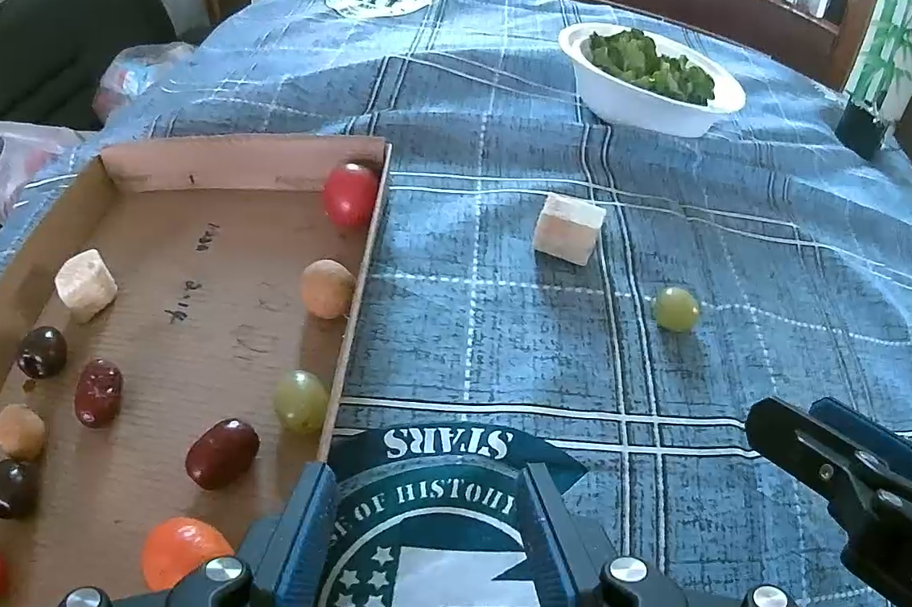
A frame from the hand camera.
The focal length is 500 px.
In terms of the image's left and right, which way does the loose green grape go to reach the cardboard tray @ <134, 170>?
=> Left
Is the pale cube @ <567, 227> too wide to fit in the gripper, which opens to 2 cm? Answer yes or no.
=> Yes
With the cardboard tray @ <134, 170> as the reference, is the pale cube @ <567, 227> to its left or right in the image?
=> Right
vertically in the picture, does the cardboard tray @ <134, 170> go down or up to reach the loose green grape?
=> Down
